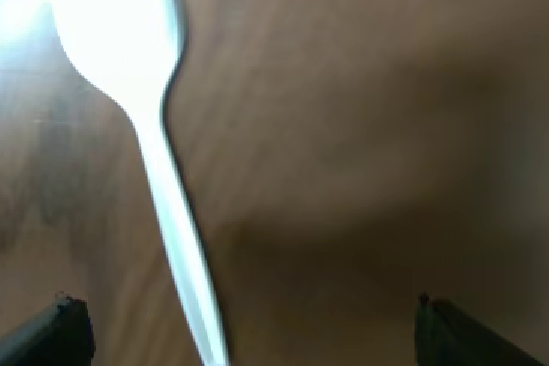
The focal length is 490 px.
1. Looking through the wrist camera, do I go up or down to face the spoon head-on? Answer in JSON.
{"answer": "up"}
2. How far do I need to slide sideways to line up with the spoon, in cm? Answer in JSON. Count right as positive.
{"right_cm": -4}
3. What is the Euclidean distance from the gripper fingertips to the white handle, in cm? Answer in JSON.
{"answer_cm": 8}
4. remaining fingertip advance to the spoon, in cm? Answer in JSON.
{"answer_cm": 9}
